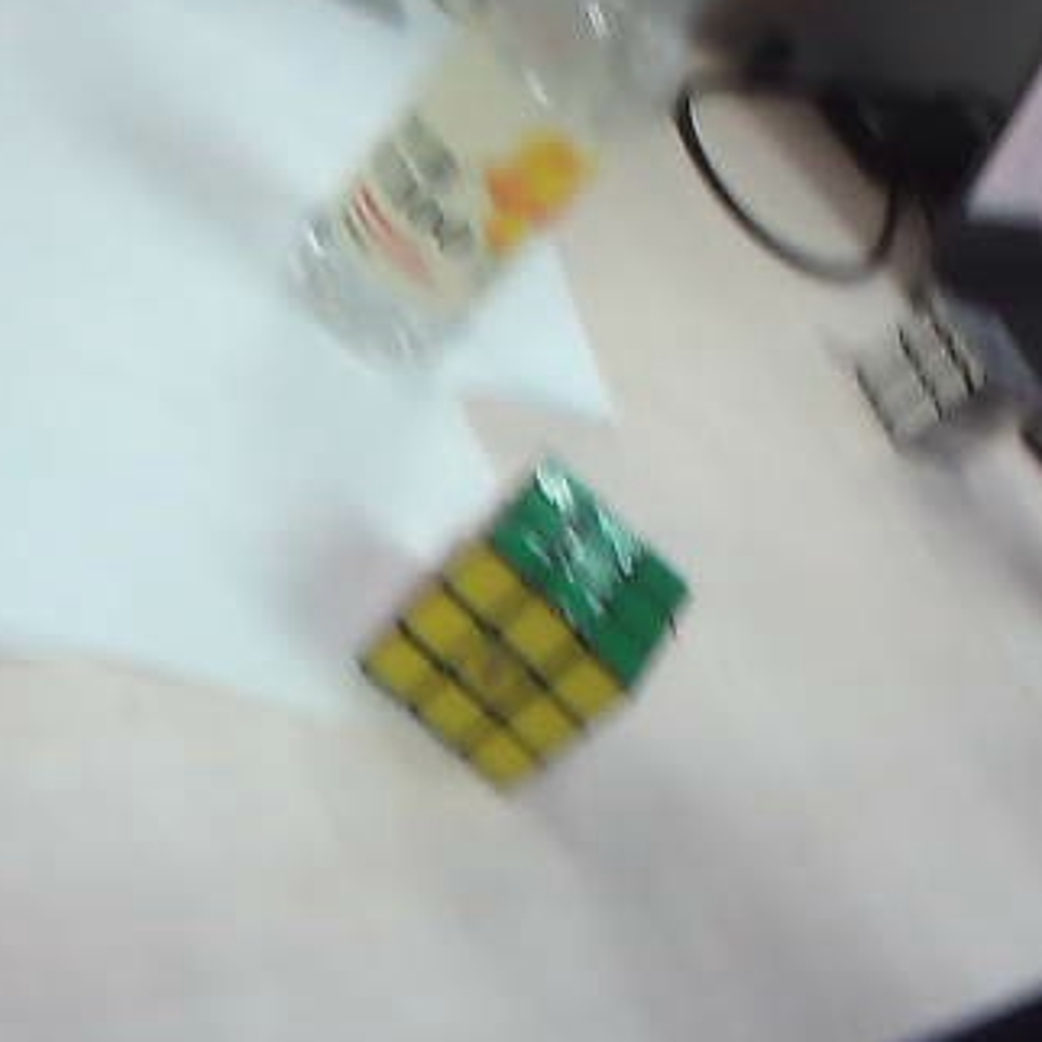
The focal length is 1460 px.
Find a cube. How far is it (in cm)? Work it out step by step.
Location: (548, 613)
Edge pixels: (435, 732), (632, 531)
Size in the image = sqrt((632 - 435)**2 + (732 - 531)**2) = 281 px
Real size ~ 7.8 cm
Distance from the camera = focal length * real size / size in the image = 1460 * 7.8 / 281 = 40.5 cm
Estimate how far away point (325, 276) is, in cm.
48.4
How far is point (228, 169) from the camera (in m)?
0.508
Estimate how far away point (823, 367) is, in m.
0.744
